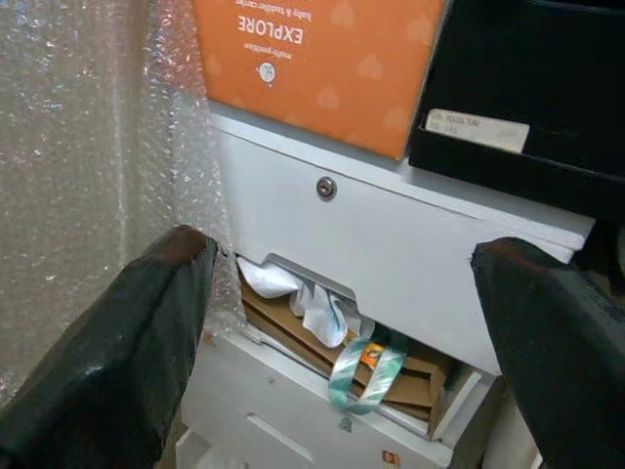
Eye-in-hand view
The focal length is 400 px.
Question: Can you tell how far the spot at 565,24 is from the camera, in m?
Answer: About 0.242 m.

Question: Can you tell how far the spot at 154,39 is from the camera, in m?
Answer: About 0.347 m.

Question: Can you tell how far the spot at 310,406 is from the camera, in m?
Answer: About 0.514 m.

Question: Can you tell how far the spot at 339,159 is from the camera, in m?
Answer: About 0.366 m.

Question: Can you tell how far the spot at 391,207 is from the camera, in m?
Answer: About 0.362 m.

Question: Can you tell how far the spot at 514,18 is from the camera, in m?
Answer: About 0.252 m.

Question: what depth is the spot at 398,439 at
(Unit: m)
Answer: About 0.451 m.

